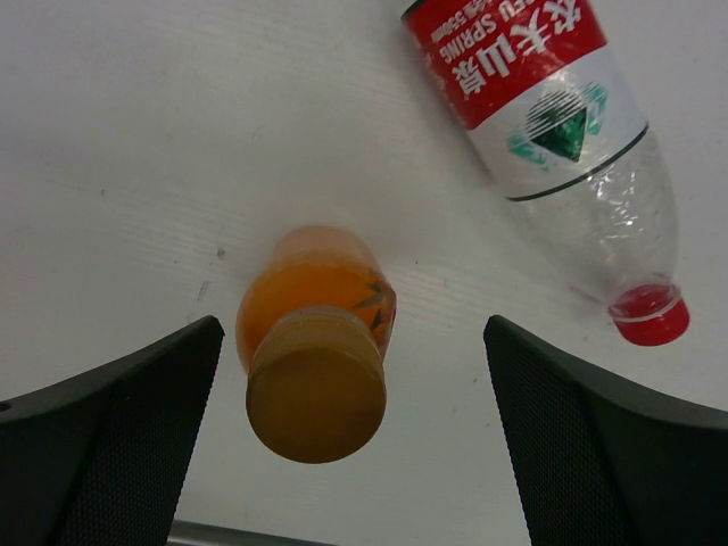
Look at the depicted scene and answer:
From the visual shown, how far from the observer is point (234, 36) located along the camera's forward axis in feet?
0.651

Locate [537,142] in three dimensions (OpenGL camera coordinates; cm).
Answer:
(6.3, 5.1, -16.8)

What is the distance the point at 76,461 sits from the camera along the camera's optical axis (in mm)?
81

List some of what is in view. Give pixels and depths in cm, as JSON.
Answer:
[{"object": "upright orange bottle", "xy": [316, 364], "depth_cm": 11.7}]

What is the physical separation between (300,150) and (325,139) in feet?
0.044

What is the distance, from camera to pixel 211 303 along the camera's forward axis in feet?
0.759

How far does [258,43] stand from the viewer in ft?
0.656

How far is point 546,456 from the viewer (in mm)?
99

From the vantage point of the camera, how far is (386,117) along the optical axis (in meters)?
0.214

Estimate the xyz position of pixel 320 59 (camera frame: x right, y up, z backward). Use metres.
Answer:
(-0.024, 0.100, -0.204)

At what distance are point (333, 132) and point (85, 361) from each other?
0.177m

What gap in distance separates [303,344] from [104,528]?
0.057 meters

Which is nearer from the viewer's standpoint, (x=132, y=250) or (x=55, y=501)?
(x=55, y=501)

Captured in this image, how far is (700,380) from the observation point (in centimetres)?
27.3

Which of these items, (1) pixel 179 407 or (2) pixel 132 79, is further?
(2) pixel 132 79

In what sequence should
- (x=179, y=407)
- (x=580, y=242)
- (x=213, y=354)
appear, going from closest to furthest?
(x=179, y=407) → (x=213, y=354) → (x=580, y=242)

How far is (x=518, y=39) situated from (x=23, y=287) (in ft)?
0.827

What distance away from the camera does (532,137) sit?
16.7 cm
